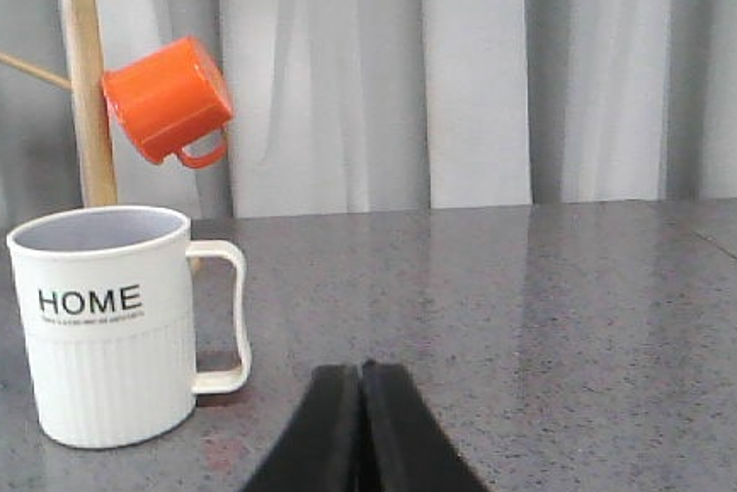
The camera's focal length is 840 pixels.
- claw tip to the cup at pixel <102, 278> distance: 0.277m
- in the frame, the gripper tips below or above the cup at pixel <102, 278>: below
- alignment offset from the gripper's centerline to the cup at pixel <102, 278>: left 0.116m and down 0.081m
